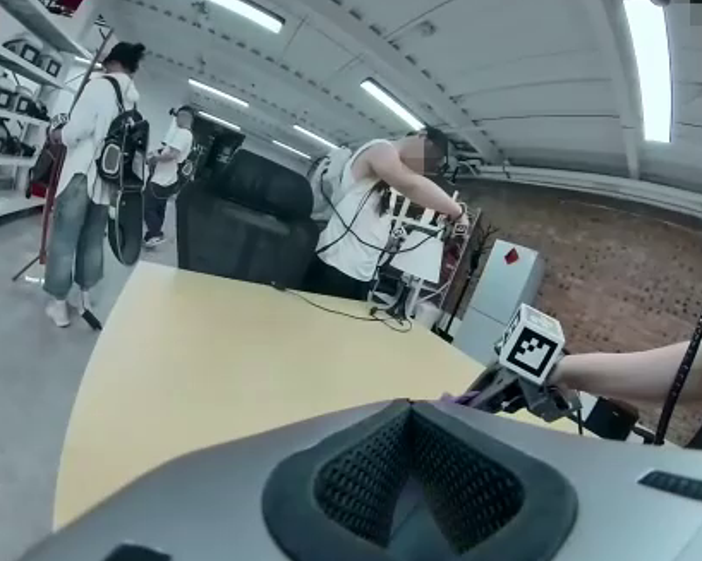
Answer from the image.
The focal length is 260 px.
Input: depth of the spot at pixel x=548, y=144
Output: Approx. 92.4 in
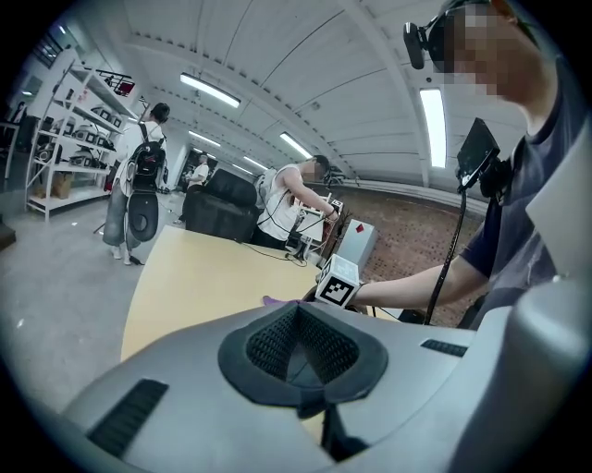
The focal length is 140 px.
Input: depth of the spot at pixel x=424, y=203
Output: Approx. 90.7 in
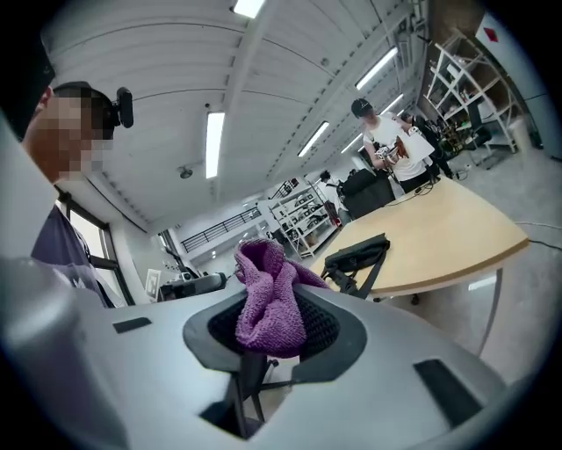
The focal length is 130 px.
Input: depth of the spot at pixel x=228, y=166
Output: Approx. 108.5 in
